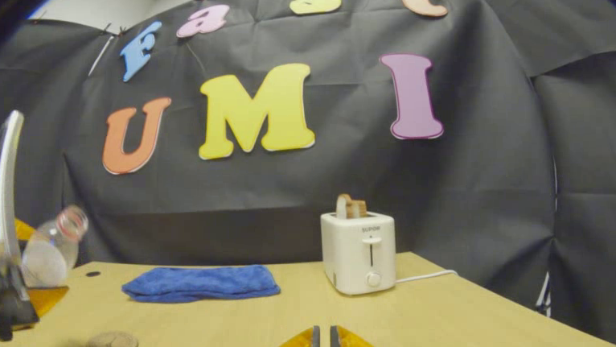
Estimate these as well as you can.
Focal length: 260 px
The folded blue cloth near column 200, row 284 sits 20.0 inches from the camera.
From the viewpoint of this photo, the table near column 470, row 335 is 9.7 inches away.
In this image, the depth of the white toaster near column 359, row 254 is roughly 18.5 inches.
